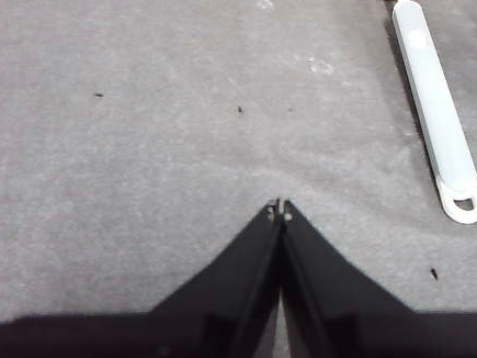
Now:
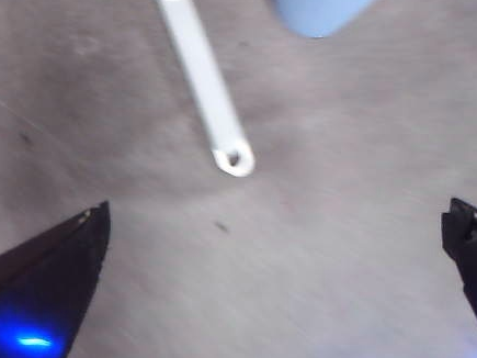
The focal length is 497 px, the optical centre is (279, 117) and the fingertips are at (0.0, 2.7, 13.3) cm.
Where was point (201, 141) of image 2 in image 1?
[421, 176]
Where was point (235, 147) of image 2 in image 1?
[466, 189]
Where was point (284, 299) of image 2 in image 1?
out of view
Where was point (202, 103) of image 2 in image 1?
[434, 136]
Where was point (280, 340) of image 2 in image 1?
out of view
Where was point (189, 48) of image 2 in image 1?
[429, 86]
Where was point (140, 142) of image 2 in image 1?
[354, 153]
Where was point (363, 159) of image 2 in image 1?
out of view
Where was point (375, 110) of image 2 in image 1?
out of view
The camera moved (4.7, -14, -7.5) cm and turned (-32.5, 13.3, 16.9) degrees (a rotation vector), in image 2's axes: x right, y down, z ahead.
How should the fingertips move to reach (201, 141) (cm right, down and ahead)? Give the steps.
Same point in image 1: (421, 176)
Lens distortion: small
Corrected for the turn = (421, 176) rotated by (32.5, -13.3, -16.9) degrees = (277, -148)
Shift in y = -148 - 141 = -289 px
Pixels from centre = -148 - 117 = -265 px
Depth = (focal length · move down - pixels from centre · move ahead) / shift = (497 · (-14) - (-265) · (-7.5)) / (-289) = (-6958 - 1987.5) / (-289) = -8945.5 / (-289) = 31.0 cm
Right of the camera = (x - centre x) · depth / focal length = (201 - 279) · 31.0 / 497 = -4.9 cm
Down from the camera = (y - centre y) · depth / focal length = (141 - 117) · 31.0 / 497 = 1.5 cm
Offset = (right, down, depth) - fingertips = (-4.9, 1.5, 31.0) - (0.0, 2.7, 13.3) = (-4.9, -1.2, 17.7) cm
Would the fingertips close on that exact spot? no
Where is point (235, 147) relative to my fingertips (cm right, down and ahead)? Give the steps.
Same point in image 1: (466, 189)
Lens distortion: small
Corrected for the turn = (466, 189) rotated by (32.5, -13.3, -16.9) degrees = (324, -145)
Shift in y = -145 - 147 = -292 px
Pixels from centre = -145 - 117 = -262 px
Depth = (focal length · move down - pixels from centre · move ahead) / shift = (497 · (-14) - (-262) · (-7.5)) / (-292) = (-6958 - 1965) / (-292) = -8923 / (-292) = 30.6 cm
Right of the camera = (x - centre x) · depth / focal length = (235 - 279) · 30.6 / 497 = -2.7 cm
Down from the camera = (y - centre y) · depth / focal length = (147 - 117) · 30.6 / 497 = 1.8 cm
Offset = (right, down, depth) - fingertips = (-2.7, 1.8, 30.6) - (0.0, 2.7, 13.3) = (-2.7, -0.9, 17.3) cm
Would the fingertips close on that exact spot? no
